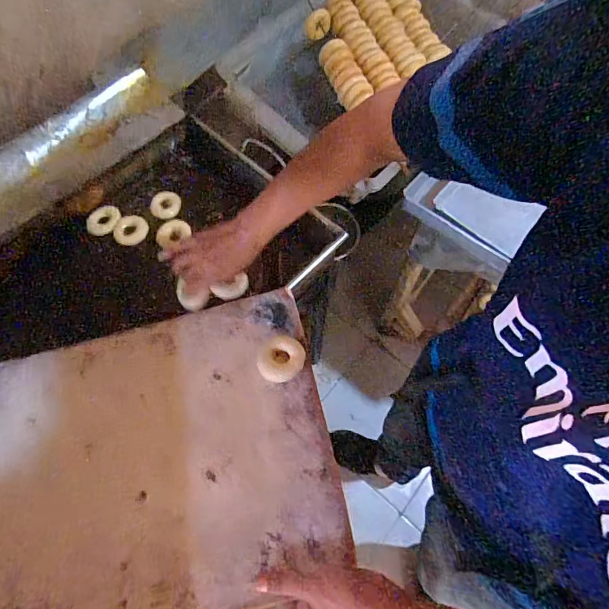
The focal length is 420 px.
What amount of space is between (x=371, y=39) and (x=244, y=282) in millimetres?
726

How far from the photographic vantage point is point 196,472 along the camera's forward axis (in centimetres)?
58.2

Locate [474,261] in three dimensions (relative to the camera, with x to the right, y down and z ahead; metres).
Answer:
(0.379, -0.101, 0.967)

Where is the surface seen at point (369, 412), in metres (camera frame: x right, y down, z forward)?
(0.222, 0.374, 1.542)

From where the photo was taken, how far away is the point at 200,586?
0.51m

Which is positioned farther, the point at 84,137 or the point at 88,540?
the point at 84,137

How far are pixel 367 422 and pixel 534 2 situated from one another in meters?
1.35

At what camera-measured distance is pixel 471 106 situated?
363 mm

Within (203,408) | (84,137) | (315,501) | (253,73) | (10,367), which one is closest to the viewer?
(315,501)

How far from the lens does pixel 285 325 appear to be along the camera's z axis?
68.7 centimetres

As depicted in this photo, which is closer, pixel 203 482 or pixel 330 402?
pixel 203 482

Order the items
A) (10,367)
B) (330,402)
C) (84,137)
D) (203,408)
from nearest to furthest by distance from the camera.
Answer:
1. (203,408)
2. (10,367)
3. (84,137)
4. (330,402)

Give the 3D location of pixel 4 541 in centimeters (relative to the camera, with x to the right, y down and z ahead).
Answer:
(-40.4, 31.5, 56.2)

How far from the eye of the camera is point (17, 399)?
0.68 metres

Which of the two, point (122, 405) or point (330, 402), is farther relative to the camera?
point (330, 402)

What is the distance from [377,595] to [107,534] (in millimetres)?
342

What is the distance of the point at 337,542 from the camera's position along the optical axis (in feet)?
1.69

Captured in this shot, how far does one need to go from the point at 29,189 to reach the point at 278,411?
0.69 meters

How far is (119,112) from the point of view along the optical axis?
865 millimetres

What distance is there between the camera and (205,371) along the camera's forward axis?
655mm

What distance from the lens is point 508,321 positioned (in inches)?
14.45

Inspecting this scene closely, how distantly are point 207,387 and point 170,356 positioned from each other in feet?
0.31

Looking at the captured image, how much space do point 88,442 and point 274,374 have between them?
299 mm
